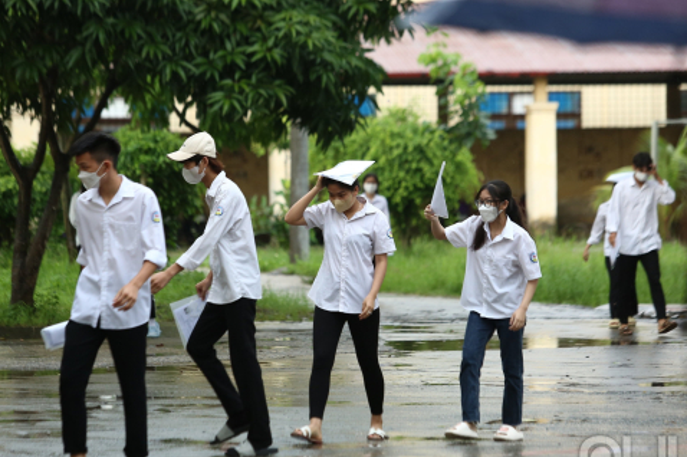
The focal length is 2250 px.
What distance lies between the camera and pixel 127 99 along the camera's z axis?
96.7 feet

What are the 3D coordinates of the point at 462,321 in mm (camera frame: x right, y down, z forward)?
(1541, 1205, 29280)

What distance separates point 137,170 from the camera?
158 ft

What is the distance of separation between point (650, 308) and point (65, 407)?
20.7 meters

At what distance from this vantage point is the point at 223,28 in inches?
979

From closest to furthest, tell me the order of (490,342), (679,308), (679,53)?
(679,53) → (490,342) → (679,308)

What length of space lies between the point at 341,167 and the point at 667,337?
1141cm

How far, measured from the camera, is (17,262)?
91.7ft

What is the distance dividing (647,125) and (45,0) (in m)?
45.8

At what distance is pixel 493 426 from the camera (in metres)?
15.2

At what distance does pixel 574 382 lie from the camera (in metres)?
18.7

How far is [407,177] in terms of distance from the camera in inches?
1906

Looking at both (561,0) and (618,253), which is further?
(618,253)

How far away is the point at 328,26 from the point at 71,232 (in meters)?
13.2

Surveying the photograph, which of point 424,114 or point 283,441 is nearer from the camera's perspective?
point 283,441

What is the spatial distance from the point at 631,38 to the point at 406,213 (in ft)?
147

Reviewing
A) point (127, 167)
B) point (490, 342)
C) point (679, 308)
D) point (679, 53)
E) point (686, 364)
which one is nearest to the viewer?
point (679, 53)

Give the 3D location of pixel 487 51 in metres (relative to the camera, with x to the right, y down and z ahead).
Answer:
(3.79, -4.65, 59.03)

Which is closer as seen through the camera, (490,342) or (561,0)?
(561,0)

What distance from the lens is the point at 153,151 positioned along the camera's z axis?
160ft

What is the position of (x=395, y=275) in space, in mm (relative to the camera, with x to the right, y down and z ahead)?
(946, 842, 40605)

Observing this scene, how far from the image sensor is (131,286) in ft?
37.0

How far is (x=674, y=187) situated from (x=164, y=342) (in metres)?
18.4
